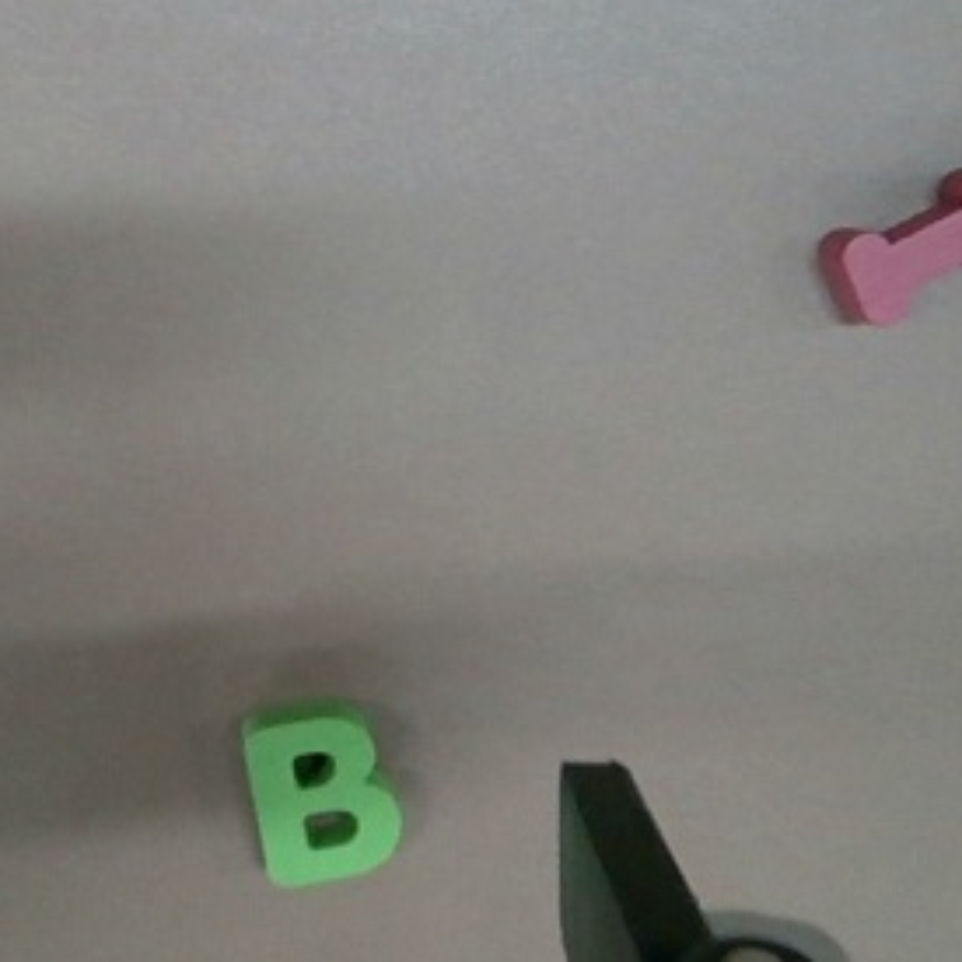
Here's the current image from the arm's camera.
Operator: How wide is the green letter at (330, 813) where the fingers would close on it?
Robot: 0.023 meters
